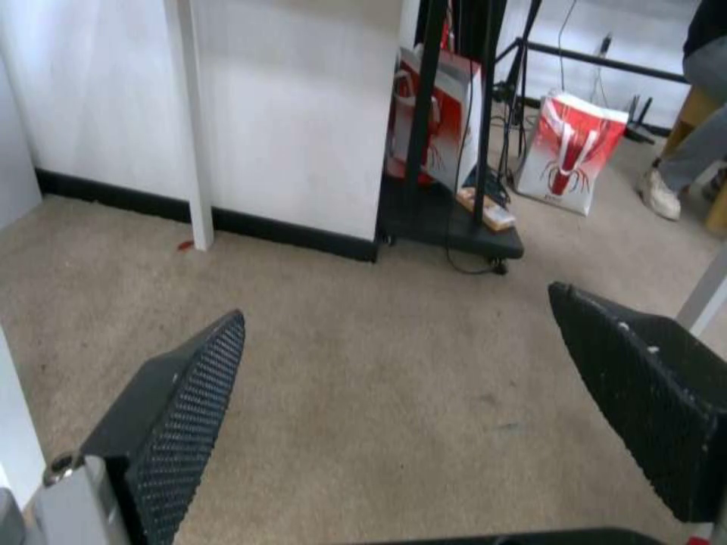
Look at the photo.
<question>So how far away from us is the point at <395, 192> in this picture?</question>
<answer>approx. 111.9 centimetres</answer>
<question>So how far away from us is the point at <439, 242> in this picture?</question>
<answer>approx. 101.6 centimetres</answer>
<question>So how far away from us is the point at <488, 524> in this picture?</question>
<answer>approx. 56.0 centimetres</answer>
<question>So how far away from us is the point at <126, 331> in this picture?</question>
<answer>approx. 70.0 centimetres</answer>
